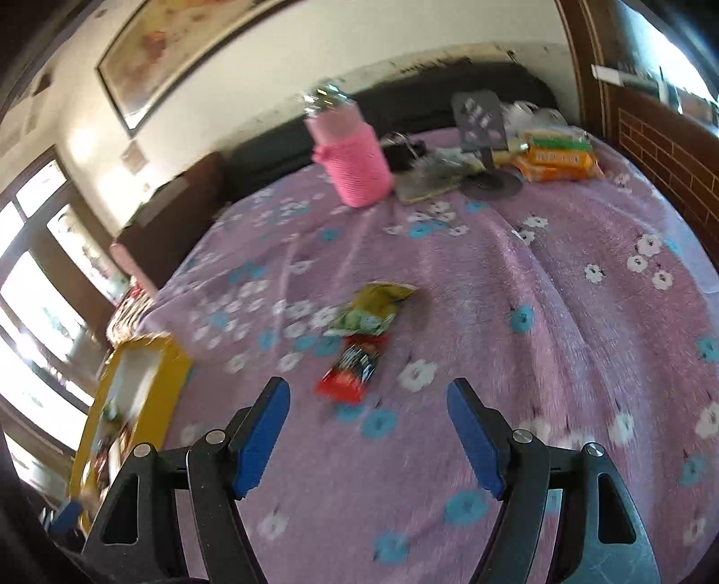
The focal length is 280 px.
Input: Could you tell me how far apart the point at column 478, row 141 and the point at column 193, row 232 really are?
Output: 157.0 centimeters
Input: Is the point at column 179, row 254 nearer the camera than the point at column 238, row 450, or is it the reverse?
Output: The point at column 238, row 450
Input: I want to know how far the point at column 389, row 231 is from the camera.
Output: 30.1 centimeters
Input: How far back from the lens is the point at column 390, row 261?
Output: 26.6 centimeters
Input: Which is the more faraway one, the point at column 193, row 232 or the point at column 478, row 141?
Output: The point at column 193, row 232
